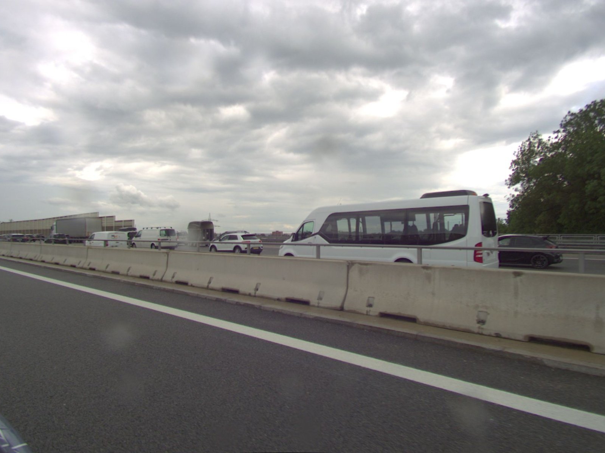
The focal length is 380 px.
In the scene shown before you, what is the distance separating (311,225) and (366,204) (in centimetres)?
257

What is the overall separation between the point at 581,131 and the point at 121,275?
170 ft

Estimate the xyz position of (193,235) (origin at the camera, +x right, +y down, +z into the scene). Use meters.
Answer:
(-11.70, 0.94, 39.85)

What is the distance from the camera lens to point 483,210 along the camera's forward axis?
1076 cm

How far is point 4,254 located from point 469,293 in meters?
26.9

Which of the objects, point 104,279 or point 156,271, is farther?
point 104,279

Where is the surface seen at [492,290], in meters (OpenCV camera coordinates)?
(2.48, 0.82, 5.05)

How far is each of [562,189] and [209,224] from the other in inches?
1770

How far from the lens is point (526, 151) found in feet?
164

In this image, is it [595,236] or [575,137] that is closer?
[595,236]

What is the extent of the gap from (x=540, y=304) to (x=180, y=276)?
7850mm

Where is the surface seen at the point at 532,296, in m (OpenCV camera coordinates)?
(2.82, 0.84, 4.75)

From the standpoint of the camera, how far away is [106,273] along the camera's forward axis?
12.6 m

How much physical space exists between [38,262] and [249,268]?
14.9m

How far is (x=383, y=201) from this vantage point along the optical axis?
13045 mm

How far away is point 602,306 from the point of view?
14.2 ft

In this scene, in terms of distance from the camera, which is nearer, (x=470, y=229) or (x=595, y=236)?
(x=470, y=229)

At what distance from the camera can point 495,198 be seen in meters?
10.8

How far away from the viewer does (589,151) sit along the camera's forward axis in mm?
40886

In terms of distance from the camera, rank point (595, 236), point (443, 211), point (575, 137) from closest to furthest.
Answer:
point (443, 211)
point (595, 236)
point (575, 137)

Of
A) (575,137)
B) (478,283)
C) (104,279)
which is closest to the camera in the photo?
(478,283)

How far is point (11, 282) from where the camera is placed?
11.2 meters

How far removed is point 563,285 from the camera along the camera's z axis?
4.57 metres
